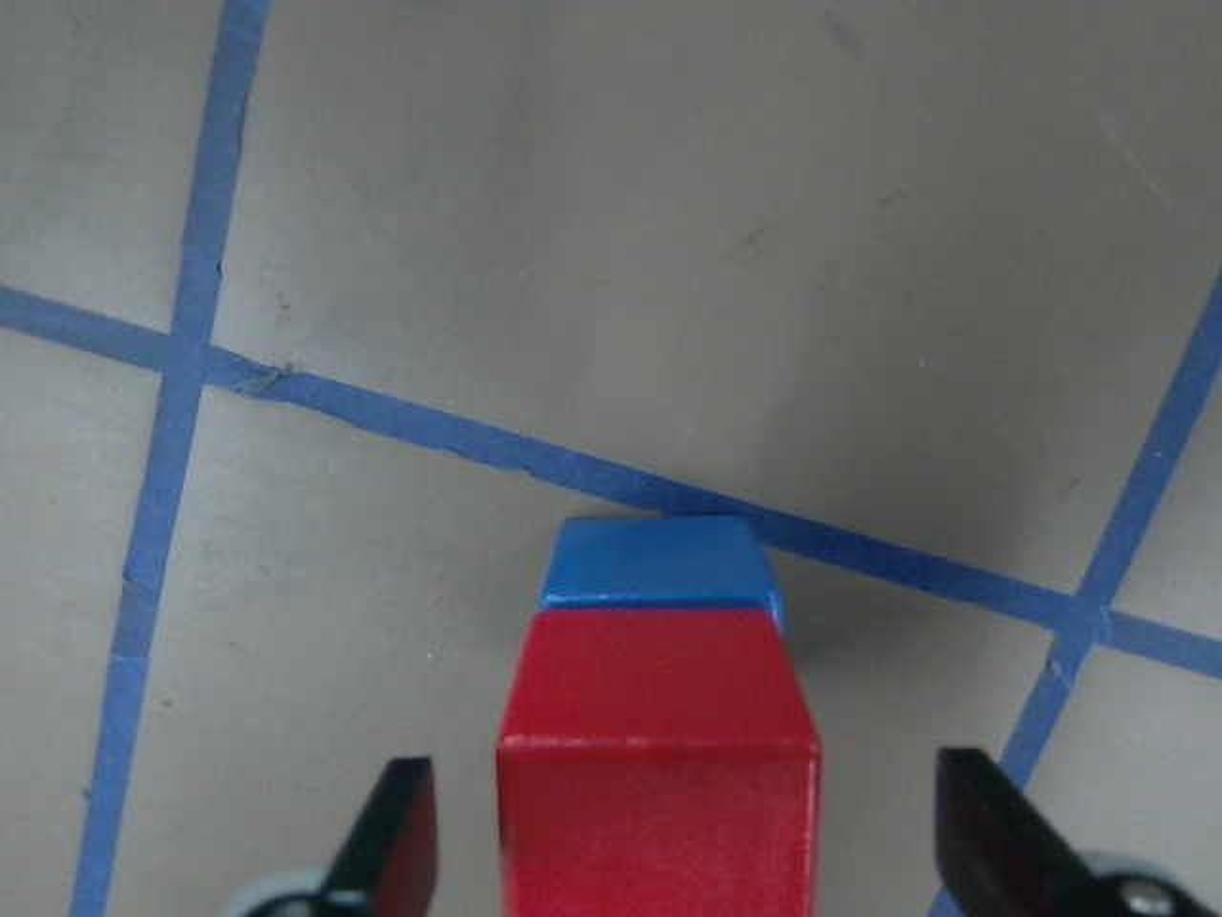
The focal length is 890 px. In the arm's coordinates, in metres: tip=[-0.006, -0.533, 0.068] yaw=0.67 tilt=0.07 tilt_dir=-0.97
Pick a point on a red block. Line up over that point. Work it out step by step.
Red block: pixel (659, 767)
Spot straight below the gripper: (680, 780)
Offset right in the picture: about -0.005 m
Offset up in the picture: about 0.017 m
Picture right, in the arm's axes = (cos(yaw), sin(yaw)) = (cos(0.67), sin(0.67)) = (0.784, 0.621)
Picture up, in the arm's axes = (-sin(yaw), cos(yaw)) = (-0.621, 0.784)
Move = offset right * picture right + offset up * picture up = -0.005 * (0.784, 0.621) + 0.017 * (-0.621, 0.784) = (-0.014, 0.010) m
New position = tip + move = (-0.006, -0.533) + (-0.014, 0.010) = (-0.020, -0.523) m
Distance to move = sqrt((-0.014)^2 + 0.010^2) = 0.017 m
Lined up before the move (within 0.02 m)? 0.017 < 0.02, so yes
